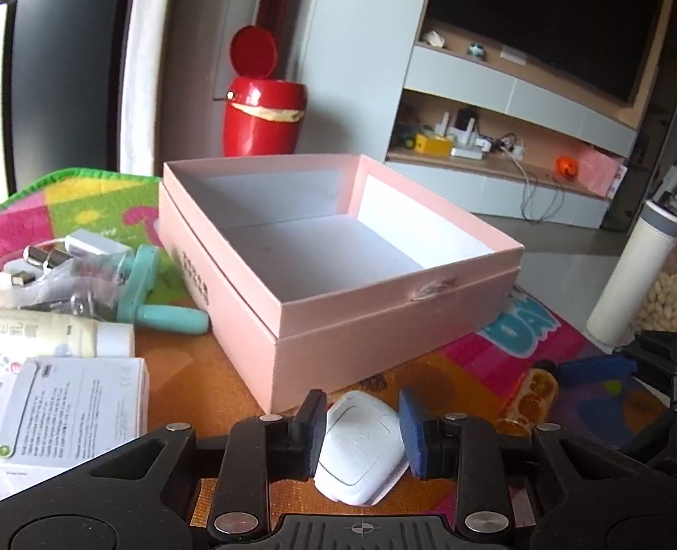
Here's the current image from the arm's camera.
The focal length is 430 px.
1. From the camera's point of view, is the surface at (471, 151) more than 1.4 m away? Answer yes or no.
yes
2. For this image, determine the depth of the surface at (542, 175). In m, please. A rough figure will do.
2.3 m.
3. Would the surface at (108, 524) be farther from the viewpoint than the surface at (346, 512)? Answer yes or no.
no
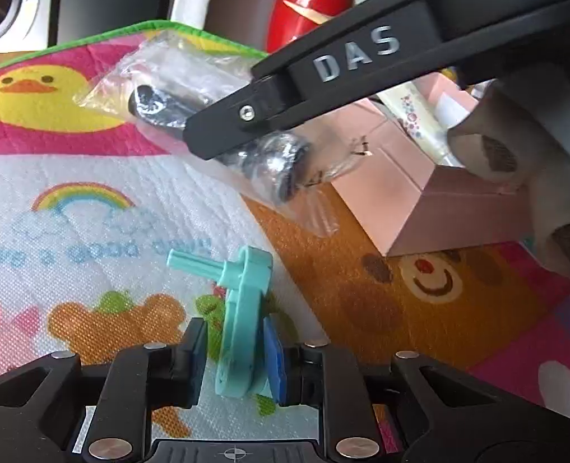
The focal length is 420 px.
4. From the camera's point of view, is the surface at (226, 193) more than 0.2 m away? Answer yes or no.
yes
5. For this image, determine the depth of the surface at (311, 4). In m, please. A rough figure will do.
1.1 m.
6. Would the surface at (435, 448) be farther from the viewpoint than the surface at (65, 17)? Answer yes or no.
no
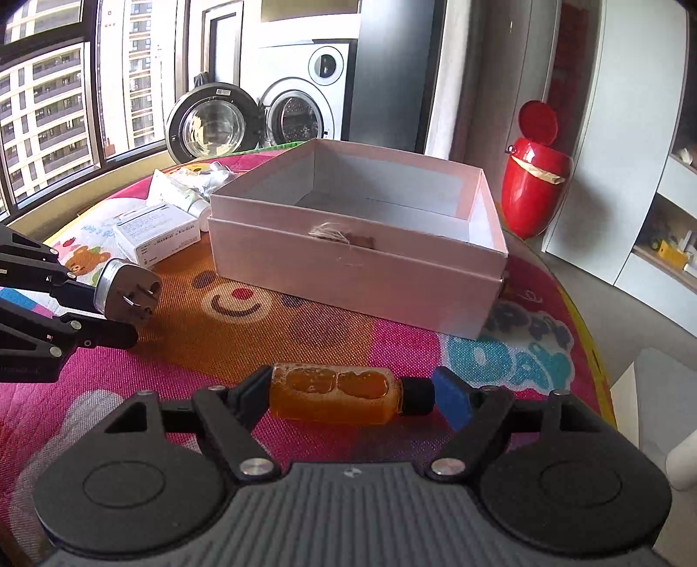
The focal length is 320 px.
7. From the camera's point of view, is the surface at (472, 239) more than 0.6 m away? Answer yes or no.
no
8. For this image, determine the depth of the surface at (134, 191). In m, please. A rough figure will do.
0.4 m.
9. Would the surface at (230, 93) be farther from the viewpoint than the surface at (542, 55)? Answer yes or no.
yes
